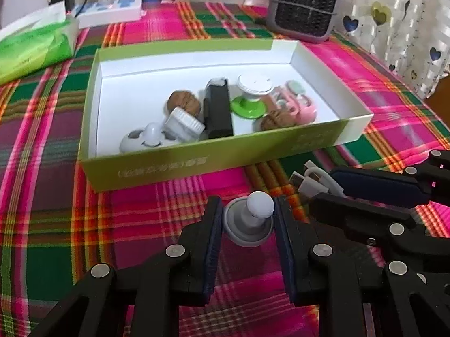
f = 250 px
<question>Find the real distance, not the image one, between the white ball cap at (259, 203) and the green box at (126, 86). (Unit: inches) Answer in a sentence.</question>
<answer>From the white ball cap at (259, 203) to the green box at (126, 86) it is 7.8in.</answer>
